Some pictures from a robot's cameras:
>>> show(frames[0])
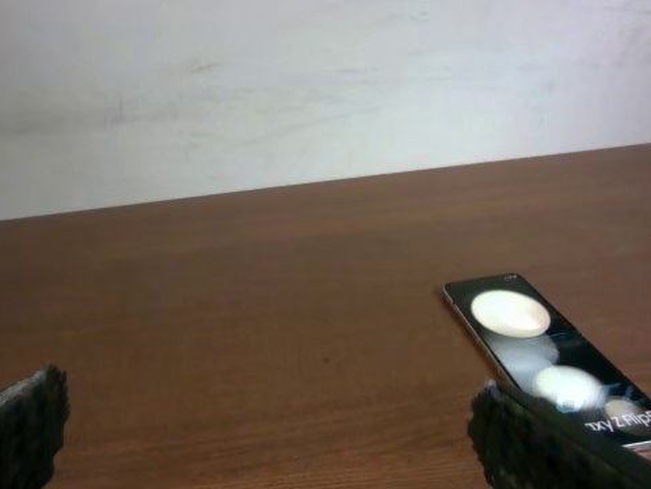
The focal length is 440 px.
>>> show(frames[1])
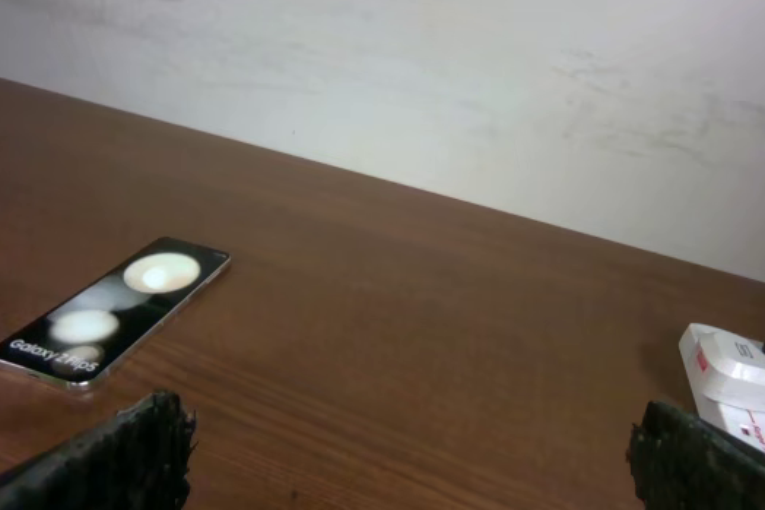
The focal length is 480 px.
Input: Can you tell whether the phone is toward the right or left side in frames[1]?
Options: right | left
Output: left
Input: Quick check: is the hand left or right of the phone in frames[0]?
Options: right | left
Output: left
